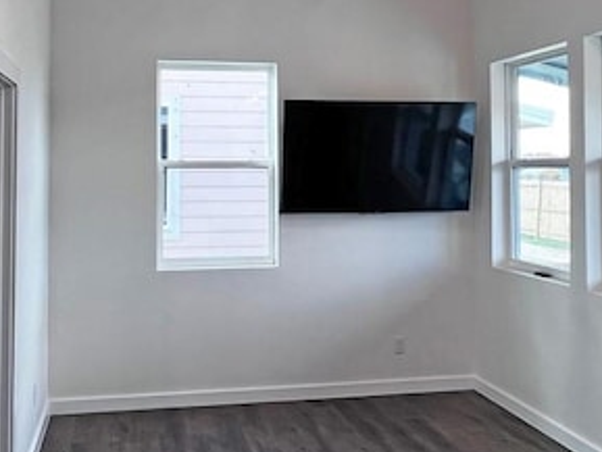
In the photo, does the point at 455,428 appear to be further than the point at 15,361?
Yes

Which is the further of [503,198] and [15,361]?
[503,198]

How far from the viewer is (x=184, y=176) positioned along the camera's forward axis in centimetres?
449

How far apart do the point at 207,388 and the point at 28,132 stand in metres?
2.13

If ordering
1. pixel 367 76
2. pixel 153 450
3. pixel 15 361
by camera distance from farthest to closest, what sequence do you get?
1. pixel 367 76
2. pixel 153 450
3. pixel 15 361

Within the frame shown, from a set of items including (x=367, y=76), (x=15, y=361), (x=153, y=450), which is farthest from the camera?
(x=367, y=76)

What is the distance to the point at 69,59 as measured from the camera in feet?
13.7

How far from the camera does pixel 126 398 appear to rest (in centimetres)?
444

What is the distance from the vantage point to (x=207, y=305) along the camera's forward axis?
4.52m

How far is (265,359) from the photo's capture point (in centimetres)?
465

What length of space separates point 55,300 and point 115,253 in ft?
1.53

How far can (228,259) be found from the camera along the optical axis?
4.63 meters

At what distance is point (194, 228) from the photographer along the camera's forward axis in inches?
180

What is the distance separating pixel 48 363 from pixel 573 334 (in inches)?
120

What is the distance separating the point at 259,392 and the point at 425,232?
1531 millimetres

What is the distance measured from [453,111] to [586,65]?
1.07m

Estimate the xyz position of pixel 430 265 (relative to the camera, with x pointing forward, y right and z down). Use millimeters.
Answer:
(4878, 859, 246)

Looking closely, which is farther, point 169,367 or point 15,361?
point 169,367

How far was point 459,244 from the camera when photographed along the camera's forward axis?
492 cm

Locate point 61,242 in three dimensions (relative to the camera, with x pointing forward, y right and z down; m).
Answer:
(4.26, -1.49, 0.10)

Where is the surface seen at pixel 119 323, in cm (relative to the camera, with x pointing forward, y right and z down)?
(440, -115, 60)

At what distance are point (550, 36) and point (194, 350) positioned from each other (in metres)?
2.86

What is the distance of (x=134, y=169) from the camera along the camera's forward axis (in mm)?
4325
